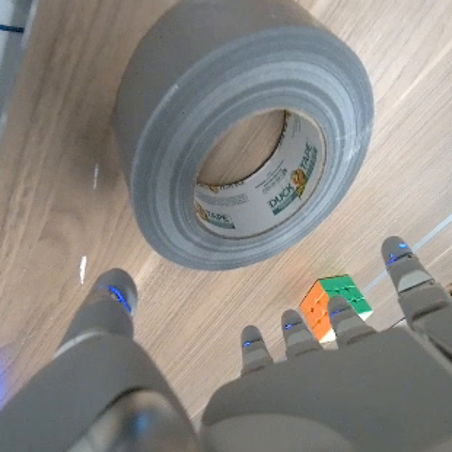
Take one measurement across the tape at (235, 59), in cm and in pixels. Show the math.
Real size ~ 14.0 cm
Edges: (143, 39), (322, 219)
Size in pixels = sqrt((322 - 143)**2 + (219 - 39)**2) = 254 px
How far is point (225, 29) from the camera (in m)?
0.128
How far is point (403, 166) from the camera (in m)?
0.305
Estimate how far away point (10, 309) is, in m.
0.248
